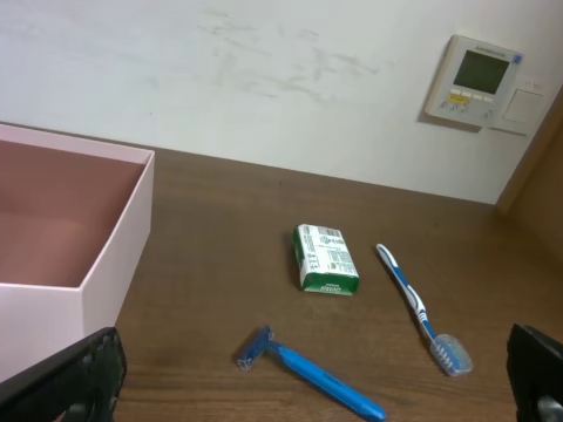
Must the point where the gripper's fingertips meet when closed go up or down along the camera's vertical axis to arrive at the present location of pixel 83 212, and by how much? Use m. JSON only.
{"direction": "up", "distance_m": 0.033}

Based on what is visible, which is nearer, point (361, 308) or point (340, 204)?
point (361, 308)

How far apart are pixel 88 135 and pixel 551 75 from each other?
29.82 inches

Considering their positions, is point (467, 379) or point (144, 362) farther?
point (467, 379)

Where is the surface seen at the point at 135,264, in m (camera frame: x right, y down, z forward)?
(-0.132, 0.049, 0.355)

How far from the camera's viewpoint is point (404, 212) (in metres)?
0.604

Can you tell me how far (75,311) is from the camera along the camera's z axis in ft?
0.683

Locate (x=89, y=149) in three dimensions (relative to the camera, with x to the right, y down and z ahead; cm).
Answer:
(-17.5, -5.6, 35.9)

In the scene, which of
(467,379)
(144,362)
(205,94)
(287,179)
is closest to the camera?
(144,362)

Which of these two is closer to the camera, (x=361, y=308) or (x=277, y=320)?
(x=277, y=320)

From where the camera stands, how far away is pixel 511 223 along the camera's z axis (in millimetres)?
673

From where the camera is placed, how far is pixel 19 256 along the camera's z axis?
34.2 cm

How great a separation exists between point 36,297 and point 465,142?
2.185 ft

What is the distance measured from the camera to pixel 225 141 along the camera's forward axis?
2.008 feet

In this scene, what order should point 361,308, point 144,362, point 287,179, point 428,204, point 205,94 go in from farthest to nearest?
point 428,204, point 287,179, point 205,94, point 361,308, point 144,362

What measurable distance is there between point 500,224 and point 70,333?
679 millimetres

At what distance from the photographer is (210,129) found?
1.970 ft

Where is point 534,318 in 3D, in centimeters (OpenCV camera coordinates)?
(30.1, 12.8, 43.1)

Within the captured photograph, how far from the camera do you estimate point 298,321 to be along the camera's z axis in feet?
1.136

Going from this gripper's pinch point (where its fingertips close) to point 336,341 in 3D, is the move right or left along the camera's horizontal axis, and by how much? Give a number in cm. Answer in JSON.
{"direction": "right", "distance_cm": 4.3}

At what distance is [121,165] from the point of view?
370 mm

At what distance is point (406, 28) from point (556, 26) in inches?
9.95

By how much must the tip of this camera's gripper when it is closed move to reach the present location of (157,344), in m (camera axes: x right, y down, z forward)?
(-0.099, 0.066, 0.200)

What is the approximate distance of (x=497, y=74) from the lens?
1.887 ft

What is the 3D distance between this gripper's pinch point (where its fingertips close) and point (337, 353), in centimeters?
24.9

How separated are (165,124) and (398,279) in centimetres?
40.6

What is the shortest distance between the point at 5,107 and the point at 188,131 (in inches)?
9.75
